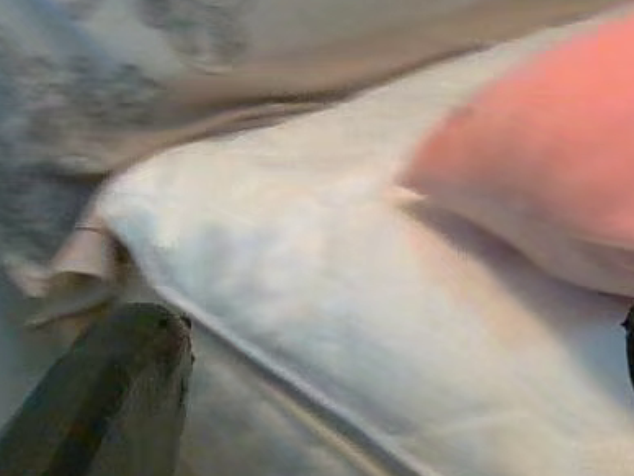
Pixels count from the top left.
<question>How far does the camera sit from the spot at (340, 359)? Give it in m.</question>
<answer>0.435</answer>
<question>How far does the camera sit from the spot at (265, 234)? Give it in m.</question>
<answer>0.540</answer>
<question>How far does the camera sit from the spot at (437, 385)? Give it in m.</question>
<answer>0.385</answer>
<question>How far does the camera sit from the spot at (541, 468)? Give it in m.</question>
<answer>0.327</answer>
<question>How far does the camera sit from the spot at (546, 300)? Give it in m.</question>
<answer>0.398</answer>
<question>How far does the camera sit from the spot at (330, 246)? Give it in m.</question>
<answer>0.507</answer>
